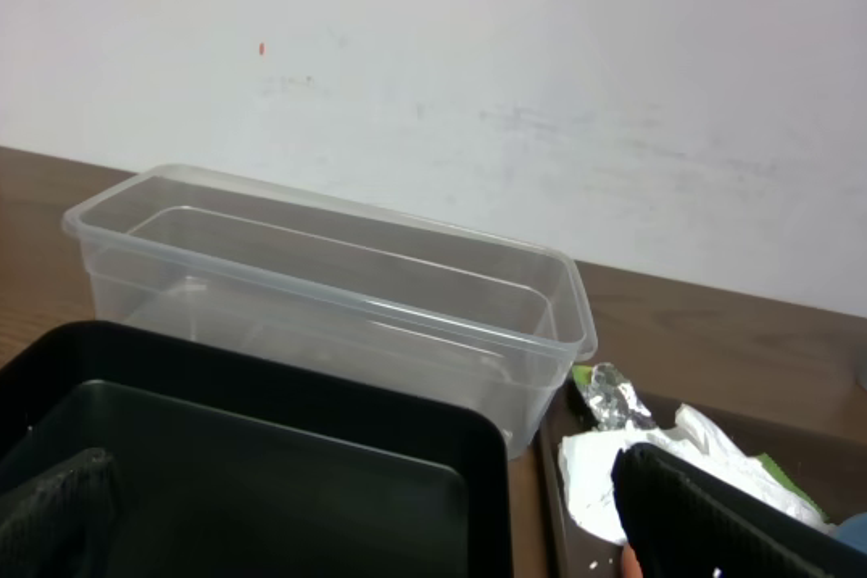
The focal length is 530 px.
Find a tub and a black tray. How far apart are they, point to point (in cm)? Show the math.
Tub: at (332, 297), depth ~ 29.7 cm
Black tray: at (253, 466), depth ~ 29.4 cm
Difference in the image plane ~ 10.5 cm
Depth difference = 29.7 - 29.4 = 0.3 cm
Distance = sqrt(difference in the image plane**2 + depth difference**2) = sqrt(10.5**2 + 0.3**2) = 10.5 cm
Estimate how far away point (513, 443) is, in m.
0.336
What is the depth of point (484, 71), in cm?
53.4
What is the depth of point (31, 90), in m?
0.610
